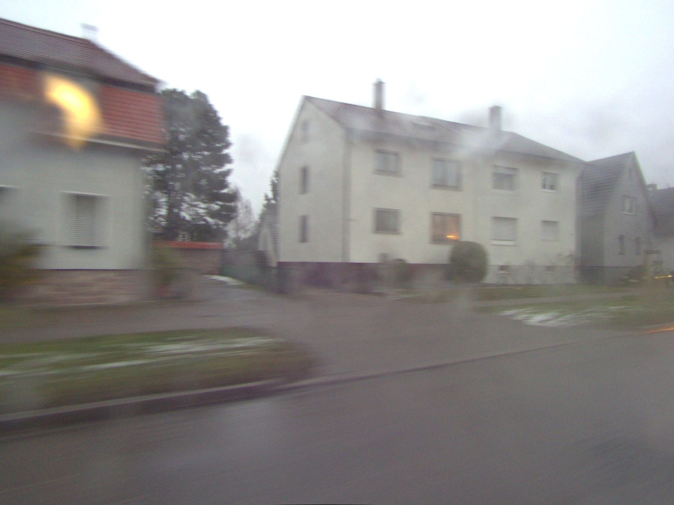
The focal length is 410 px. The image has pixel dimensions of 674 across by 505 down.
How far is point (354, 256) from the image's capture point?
64.6ft

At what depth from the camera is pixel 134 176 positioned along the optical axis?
12.2 m

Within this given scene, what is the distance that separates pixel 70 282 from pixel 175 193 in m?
30.6

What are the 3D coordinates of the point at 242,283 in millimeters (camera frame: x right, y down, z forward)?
(-4799, 1489, 20932)

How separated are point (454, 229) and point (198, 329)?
17340mm

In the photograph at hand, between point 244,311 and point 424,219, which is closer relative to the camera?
point 244,311

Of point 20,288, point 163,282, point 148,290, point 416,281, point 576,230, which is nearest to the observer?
point 20,288

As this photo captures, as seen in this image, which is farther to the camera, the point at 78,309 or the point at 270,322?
the point at 78,309

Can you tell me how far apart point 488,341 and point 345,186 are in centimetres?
1270

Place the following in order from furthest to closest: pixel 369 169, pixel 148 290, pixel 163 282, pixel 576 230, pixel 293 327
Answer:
pixel 576 230, pixel 369 169, pixel 148 290, pixel 163 282, pixel 293 327

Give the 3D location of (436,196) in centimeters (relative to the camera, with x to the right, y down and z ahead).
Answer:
(514, -281, 2177)

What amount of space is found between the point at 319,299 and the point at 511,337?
7.06 m

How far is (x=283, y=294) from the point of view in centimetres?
1530

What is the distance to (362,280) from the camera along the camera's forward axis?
17.5 meters

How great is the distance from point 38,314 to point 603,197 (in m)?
31.7

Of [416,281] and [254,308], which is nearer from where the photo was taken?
[254,308]

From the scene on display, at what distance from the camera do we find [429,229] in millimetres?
21744

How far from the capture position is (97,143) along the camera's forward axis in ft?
38.4

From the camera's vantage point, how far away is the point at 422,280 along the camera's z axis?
18.6m

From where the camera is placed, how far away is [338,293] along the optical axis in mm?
15799

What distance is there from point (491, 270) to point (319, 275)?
9.59 metres

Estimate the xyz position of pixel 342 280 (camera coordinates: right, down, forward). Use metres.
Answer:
(0.23, 1.23, 19.24)

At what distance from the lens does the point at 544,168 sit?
25.0m
